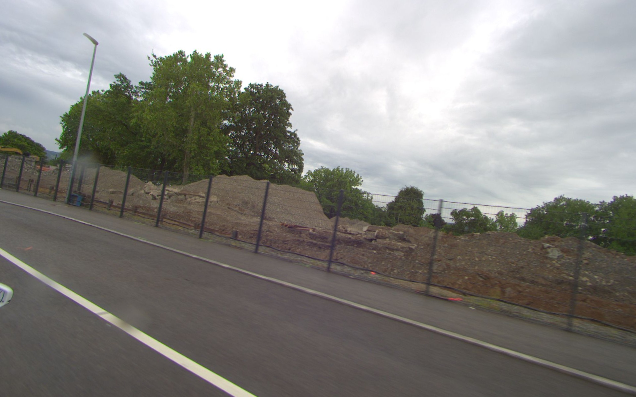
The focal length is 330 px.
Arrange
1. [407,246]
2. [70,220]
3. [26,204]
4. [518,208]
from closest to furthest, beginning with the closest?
[518,208], [70,220], [26,204], [407,246]

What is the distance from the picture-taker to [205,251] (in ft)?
28.8

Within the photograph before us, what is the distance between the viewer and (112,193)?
3482 cm

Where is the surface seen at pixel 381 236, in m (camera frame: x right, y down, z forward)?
(4.01, 1.80, 21.11)

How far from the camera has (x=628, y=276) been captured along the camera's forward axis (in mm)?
15358

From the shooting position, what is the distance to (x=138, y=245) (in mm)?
8277

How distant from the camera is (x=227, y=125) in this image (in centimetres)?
5882

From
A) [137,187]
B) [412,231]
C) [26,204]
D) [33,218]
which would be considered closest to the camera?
[33,218]

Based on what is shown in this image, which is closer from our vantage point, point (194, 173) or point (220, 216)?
point (220, 216)

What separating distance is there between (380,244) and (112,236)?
50.3 feet

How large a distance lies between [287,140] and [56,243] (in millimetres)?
47331

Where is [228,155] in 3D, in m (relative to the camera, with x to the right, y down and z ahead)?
(-14.28, -7.76, 51.18)

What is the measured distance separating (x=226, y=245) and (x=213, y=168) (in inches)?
1509

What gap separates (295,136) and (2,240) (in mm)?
48347

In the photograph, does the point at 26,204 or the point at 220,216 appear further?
the point at 220,216

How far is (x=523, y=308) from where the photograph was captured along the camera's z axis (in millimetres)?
11466

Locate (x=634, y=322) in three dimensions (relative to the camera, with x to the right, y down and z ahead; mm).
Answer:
(9869, 3483, 10249)

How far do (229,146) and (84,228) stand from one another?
4752cm

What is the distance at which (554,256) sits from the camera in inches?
677

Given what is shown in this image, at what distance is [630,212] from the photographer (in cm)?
6925

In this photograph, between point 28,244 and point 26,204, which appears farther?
point 26,204

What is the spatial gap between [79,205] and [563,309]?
20.7 meters

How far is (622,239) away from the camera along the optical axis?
63.7 meters
